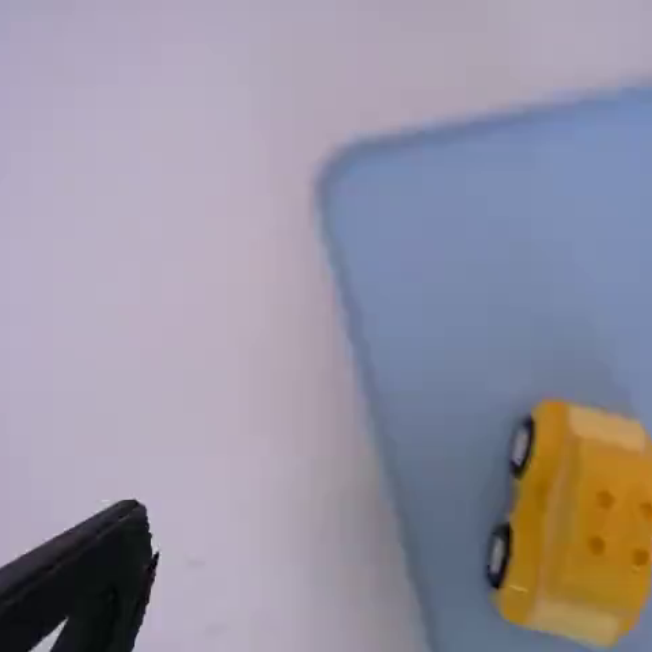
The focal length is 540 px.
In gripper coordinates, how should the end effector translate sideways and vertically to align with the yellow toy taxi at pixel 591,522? The gripper should go 6.8cm to the right and 7.4cm down.
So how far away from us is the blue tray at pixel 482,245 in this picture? Its depth is about 27.9cm.
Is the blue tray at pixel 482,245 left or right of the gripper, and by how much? Should be 4.0cm to the right.
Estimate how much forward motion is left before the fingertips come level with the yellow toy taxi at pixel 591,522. 7.3cm in the pointing direction.
